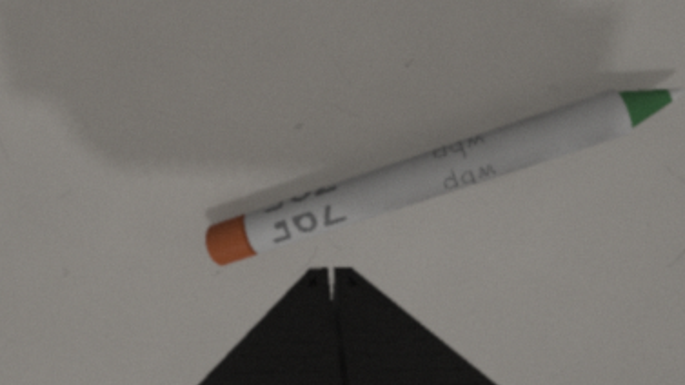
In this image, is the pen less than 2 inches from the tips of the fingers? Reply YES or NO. YES
